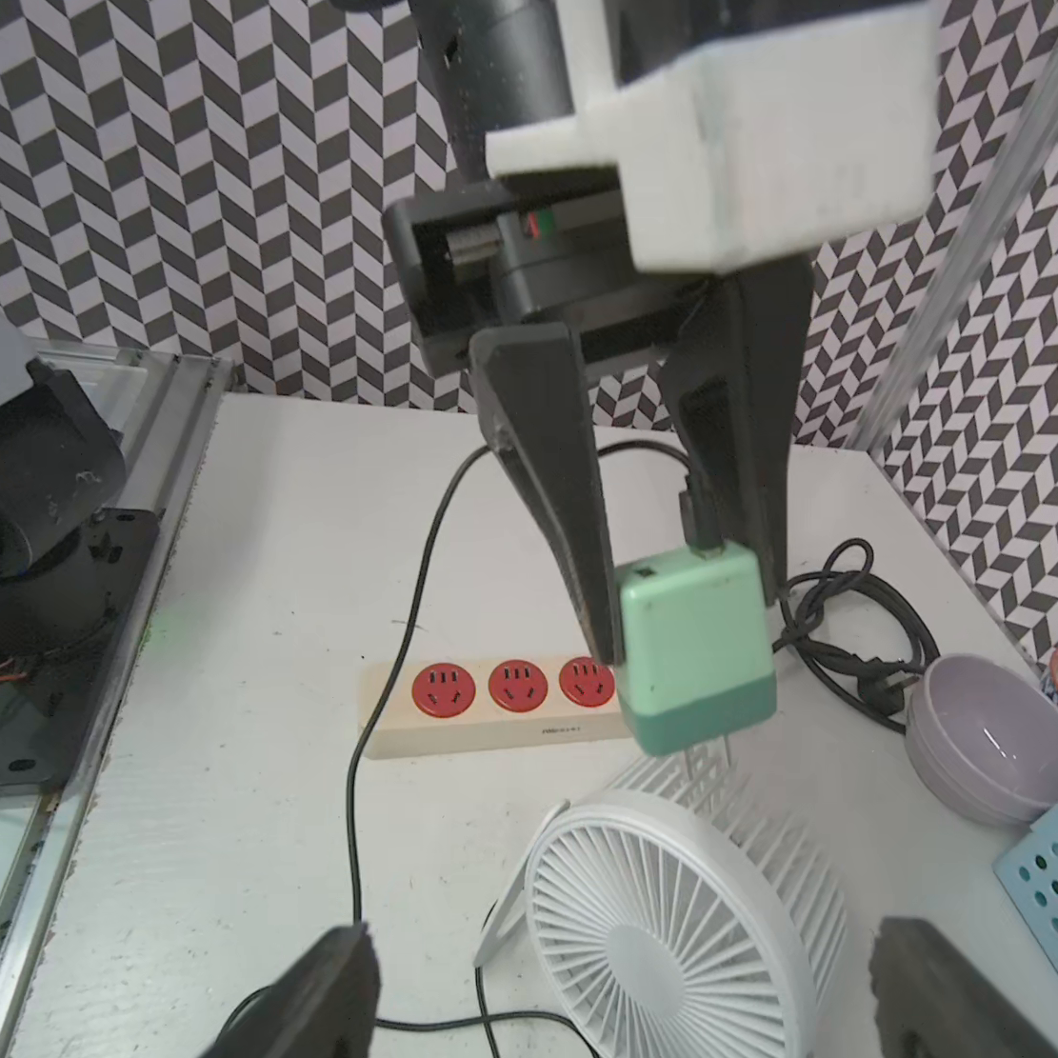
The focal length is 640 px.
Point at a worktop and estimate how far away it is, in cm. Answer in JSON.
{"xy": [262, 594], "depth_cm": 43.4}
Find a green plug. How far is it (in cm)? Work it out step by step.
Position in the image: (694, 663)
Opposite edges: (674, 552), (707, 739)
Span in the image = sqrt((707 - 674)^2 + (739 - 552)^2) = 190 px
Actual span ≈ 4.6 cm
Distance = focal length * actual span / span in the image = 640 * 4.6 / 190 = 15.5 cm
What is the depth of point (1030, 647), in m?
0.61
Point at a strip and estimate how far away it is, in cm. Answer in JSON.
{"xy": [498, 732], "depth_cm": 38.8}
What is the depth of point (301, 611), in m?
0.43
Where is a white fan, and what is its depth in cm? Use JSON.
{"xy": [666, 960], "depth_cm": 24.1}
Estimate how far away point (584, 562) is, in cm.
14.8
